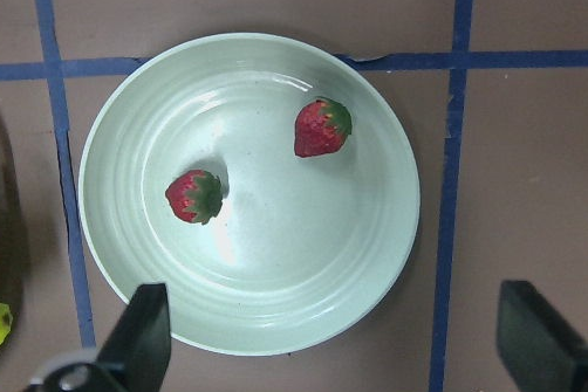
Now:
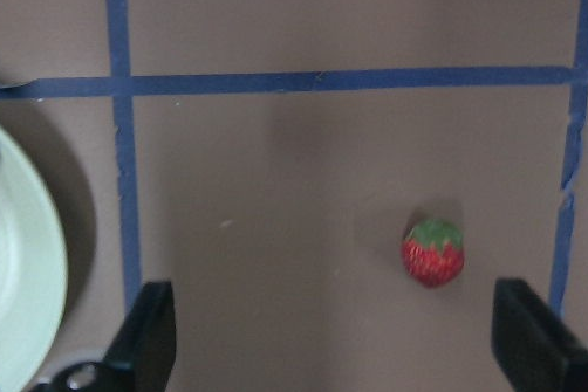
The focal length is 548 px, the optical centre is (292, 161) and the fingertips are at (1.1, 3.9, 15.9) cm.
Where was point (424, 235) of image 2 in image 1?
out of view
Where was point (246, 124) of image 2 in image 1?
[564, 95]
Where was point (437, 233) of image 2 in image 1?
out of view
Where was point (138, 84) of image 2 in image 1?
[474, 59]
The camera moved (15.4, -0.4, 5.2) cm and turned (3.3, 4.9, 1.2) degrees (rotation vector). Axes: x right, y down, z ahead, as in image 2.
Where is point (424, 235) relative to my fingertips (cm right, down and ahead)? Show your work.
Same point in image 1: out of view, so can't triangulate
Depth: about 28.0 cm
Right of the camera = (x - centre x) * depth / focal length = (424 - 292) * 28.0 / 548 = 6.7 cm
Down from the camera = (y - centre y) * depth / focal length = (235 - 161) * 28.0 / 548 = 3.8 cm
Offset = (right, down, depth) - fingertips = (6.7, 3.8, 28.0) - (1.1, 3.9, 15.9) = (5.6, -0.1, 12.1) cm
Between the fingers? no
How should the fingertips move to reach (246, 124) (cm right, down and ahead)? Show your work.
Same point in image 1: (564, 95)
Lens distortion: small
Without the rotation = (564, 95) rotated by (-3.3, -4.9, -1.2) degrees = (506, 124)
Shift in x = 506 - 246 = 260 px
Pixels from centre = 506 - 292 = 214 px
Depth = (focal length * move right - pixels from centre * move ahead) / shift = (548 * 15.4 - 214 * 5.2) / 260 = (8439.2 - 1112.8) / 260 = 7326.4 / 260 = 28.2 cm
Right of the camera = (x - centre x) * depth / focal length = (246 - 292) * 28.2 / 548 = -2.4 cm
Down from the camera = (y - centre y) * depth / focal length = (124 - 161) * 28.2 / 548 = -1.9 cm
Offset = (right, down, depth) - fingertips = (-2.4, -1.9, 28.2) - (1.1, 3.9, 15.9) = (-3.5, -5.8, 12.3) cm
Between the fingers? no
